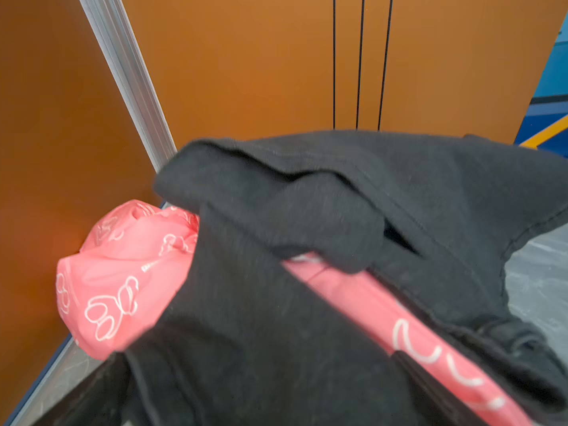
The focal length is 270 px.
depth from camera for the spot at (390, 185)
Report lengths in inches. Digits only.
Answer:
6.8
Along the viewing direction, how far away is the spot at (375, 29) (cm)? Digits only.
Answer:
39.1
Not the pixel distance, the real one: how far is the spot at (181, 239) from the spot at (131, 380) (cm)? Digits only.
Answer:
19.0
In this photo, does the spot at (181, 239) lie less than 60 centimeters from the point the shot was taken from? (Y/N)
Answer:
Y
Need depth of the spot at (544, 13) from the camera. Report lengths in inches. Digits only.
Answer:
14.4
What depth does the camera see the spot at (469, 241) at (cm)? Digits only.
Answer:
18.2
